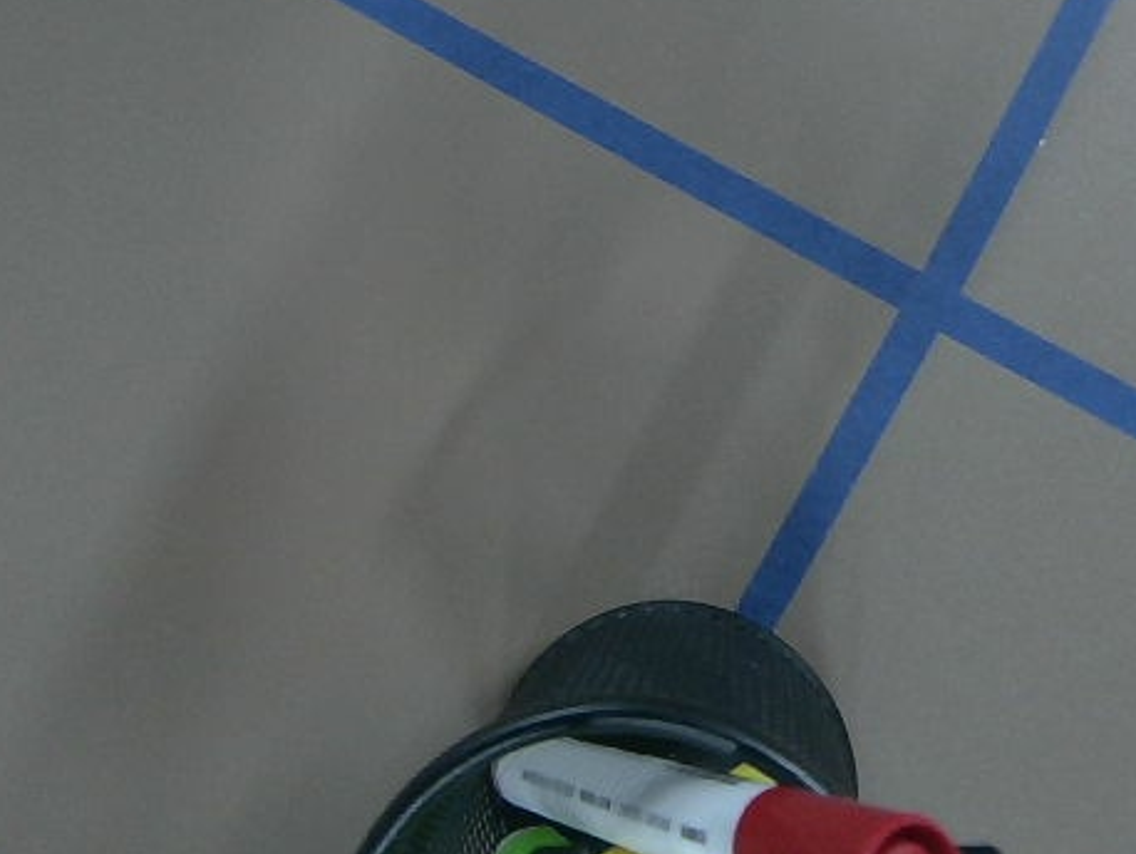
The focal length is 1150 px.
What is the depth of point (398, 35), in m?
0.28
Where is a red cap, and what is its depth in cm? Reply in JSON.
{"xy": [794, 832], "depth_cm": 14.3}
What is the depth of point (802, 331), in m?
0.26
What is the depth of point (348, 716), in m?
0.26
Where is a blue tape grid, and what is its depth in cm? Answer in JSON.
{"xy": [926, 294], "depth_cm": 26.3}
